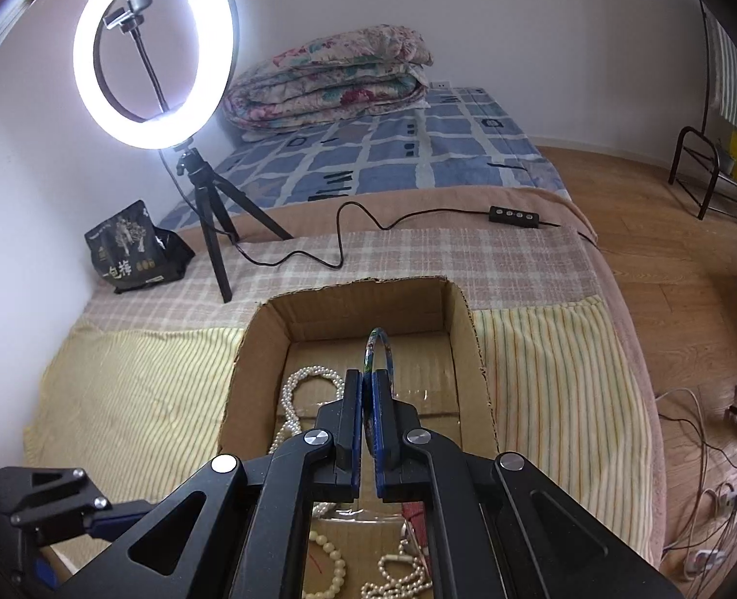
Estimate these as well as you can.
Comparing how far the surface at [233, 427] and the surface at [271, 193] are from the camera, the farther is the surface at [271, 193].
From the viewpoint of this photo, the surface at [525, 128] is 116.9 centimetres away.
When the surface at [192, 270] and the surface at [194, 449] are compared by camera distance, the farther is the surface at [192, 270].
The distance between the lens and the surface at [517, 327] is 24.7 centimetres.
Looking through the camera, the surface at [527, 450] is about 17.9 centimetres away.
